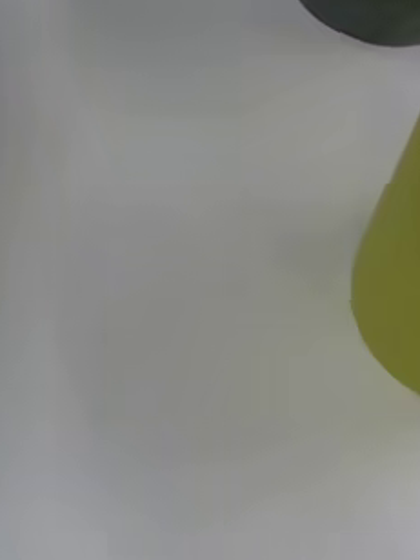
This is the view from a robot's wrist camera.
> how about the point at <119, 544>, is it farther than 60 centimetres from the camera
No.
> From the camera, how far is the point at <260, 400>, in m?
About 0.456 metres.
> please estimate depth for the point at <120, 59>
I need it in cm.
About 56.4 centimetres.
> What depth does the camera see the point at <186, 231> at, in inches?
About 19.9 inches.
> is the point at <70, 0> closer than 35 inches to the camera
Yes.
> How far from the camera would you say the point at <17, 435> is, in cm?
About 42.1 centimetres.
